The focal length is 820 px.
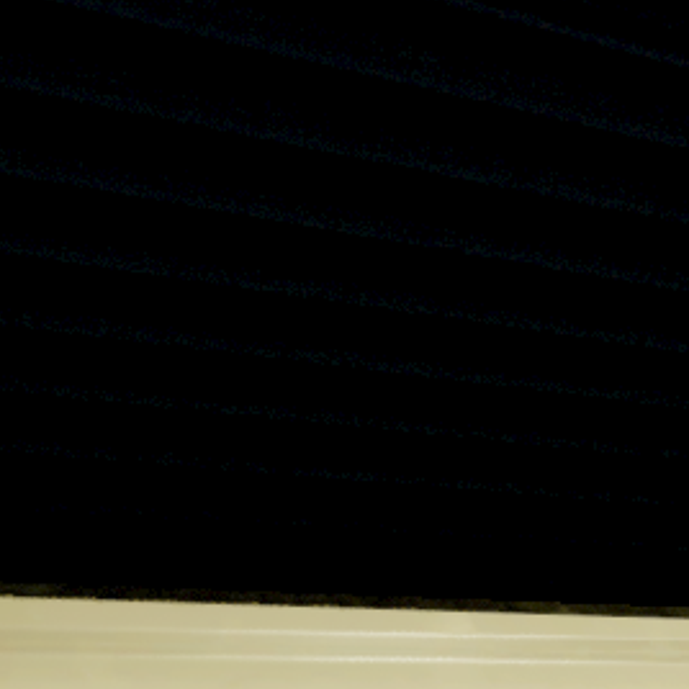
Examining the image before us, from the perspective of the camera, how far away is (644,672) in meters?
0.78

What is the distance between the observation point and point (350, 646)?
74 cm

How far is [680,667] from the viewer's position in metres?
0.80

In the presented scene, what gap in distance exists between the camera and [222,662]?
0.71m
